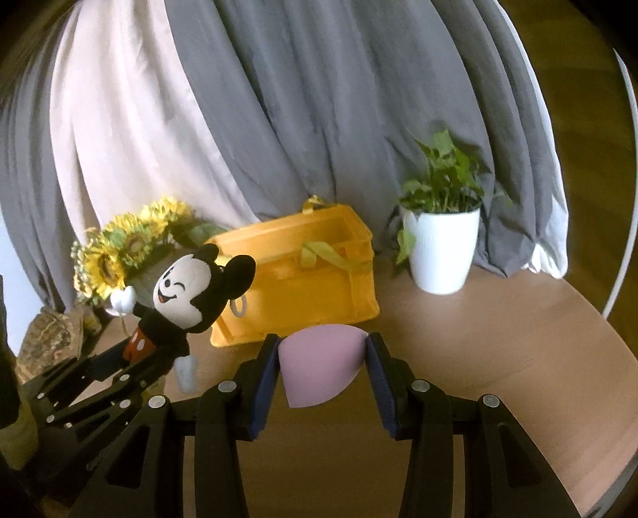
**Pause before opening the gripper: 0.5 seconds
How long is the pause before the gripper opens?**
The pause is 0.5 seconds.

**Checking: how far is the yellow crate at <302, 279> from my camera right now? Answer in a sentence.**
From where the picture was taken, the yellow crate at <302, 279> is about 33.2 cm away.

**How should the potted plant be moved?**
Hold it by the pot and keep it upright so the leaves aren't damaged and nothing spills.

**Work out whether the point at <480, 321> or the point at <241, 152> is the more distant one. Answer in a sentence.**
Between the point at <241, 152> and the point at <480, 321>, the one that lies farther from the camera is the point at <241, 152>.

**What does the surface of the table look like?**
It is light brown with a wood-like look.

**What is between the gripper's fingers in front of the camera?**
A smooth pink object that looks like a makeup sponge is between the fingers.

